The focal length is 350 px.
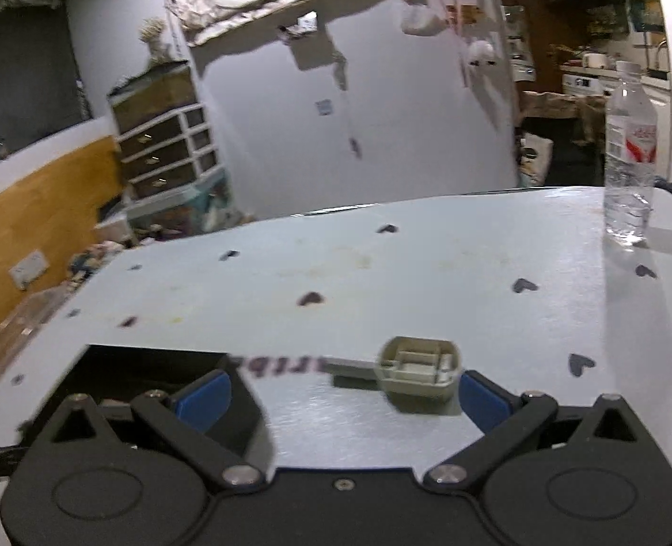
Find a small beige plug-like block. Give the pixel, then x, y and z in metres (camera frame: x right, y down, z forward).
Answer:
(418,370), at (0.063, 0.074, 0.257)

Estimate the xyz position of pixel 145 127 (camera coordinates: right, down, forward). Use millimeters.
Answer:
(-701, -537, 1081)

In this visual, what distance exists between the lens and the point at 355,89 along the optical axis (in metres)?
1.117

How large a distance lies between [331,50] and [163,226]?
86.7 centimetres

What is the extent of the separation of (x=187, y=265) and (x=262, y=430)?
39.7 centimetres

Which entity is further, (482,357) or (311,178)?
(311,178)

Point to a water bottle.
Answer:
[630,156]

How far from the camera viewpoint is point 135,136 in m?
1.103

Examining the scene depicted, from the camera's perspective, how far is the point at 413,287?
0.371 metres

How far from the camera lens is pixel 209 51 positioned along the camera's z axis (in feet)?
3.589

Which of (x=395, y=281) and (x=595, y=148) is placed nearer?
(x=395, y=281)

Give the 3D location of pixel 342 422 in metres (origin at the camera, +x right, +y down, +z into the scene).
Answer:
(0.005, 0.112, 0.248)

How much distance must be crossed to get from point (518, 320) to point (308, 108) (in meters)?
1.136

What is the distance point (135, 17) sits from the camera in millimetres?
1015

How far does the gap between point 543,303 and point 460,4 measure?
1084 mm

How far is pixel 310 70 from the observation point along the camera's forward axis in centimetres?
110.1

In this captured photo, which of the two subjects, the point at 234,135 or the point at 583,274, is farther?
the point at 234,135

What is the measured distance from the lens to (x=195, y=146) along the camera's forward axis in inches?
45.73

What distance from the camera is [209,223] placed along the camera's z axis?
4.079 ft
